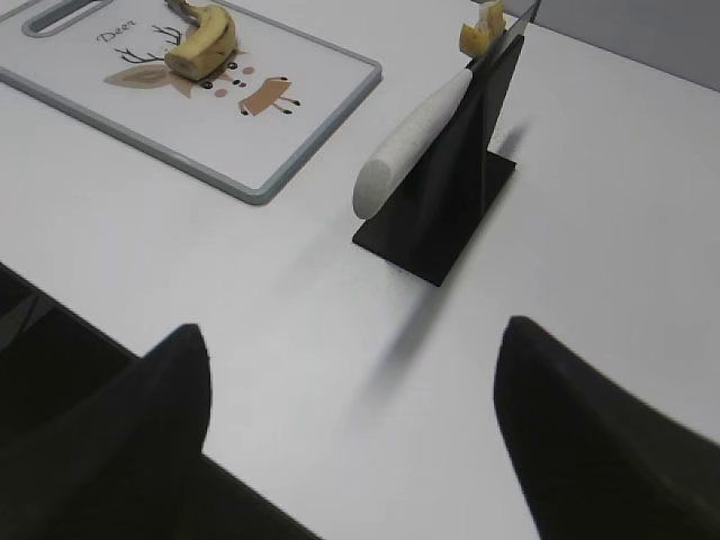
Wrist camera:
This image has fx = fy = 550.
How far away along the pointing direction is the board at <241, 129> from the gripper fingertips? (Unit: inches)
15.2 in.
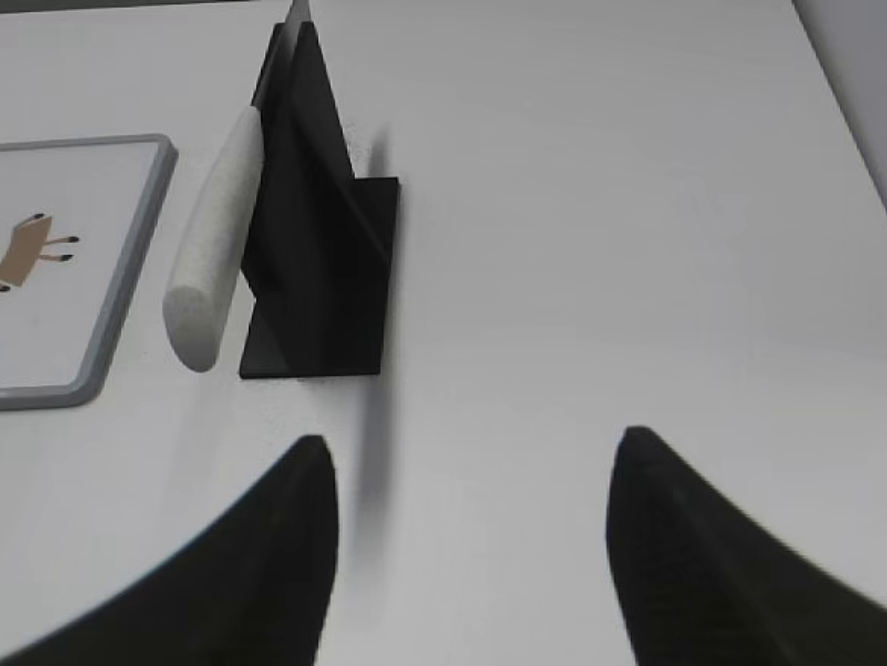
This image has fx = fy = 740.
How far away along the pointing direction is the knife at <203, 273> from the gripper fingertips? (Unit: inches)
5.8 in.
